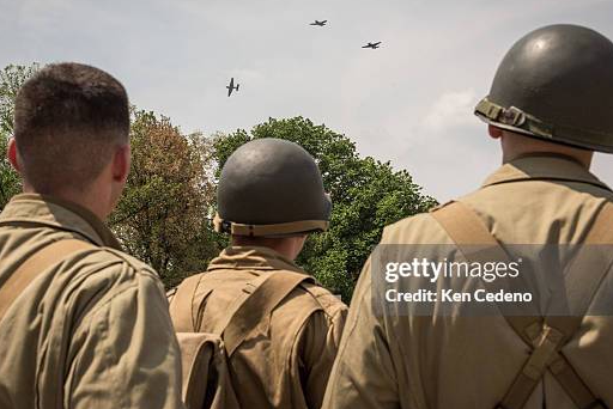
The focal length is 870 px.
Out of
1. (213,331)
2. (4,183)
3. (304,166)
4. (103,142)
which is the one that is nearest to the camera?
(103,142)

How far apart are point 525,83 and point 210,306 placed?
2233 mm

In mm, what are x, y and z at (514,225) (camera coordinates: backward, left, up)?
(-3178, -762, -77)

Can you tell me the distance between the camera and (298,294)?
15.7ft

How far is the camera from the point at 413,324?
124 inches

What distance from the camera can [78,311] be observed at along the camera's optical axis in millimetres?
2787

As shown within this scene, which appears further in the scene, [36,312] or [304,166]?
[304,166]

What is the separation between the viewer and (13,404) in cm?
280

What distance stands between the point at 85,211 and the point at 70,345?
0.66 m

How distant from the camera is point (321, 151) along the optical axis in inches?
2125

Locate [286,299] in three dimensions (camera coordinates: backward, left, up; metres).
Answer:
(-4.74, 0.11, -0.52)

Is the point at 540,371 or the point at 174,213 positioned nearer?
the point at 540,371

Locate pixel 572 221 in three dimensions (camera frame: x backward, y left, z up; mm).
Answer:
(-3139, -965, -63)

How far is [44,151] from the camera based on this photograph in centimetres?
327

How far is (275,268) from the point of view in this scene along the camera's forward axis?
527 cm

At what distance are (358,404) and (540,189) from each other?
1.07 meters

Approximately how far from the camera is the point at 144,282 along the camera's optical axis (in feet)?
9.35

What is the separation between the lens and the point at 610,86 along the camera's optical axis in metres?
3.53

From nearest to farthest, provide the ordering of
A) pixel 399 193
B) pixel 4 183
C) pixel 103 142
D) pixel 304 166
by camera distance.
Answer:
pixel 103 142, pixel 304 166, pixel 4 183, pixel 399 193

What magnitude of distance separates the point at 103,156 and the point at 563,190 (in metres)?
1.76

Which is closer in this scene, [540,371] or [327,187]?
[540,371]

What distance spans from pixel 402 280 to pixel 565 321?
60 centimetres

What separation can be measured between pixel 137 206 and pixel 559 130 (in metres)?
38.4
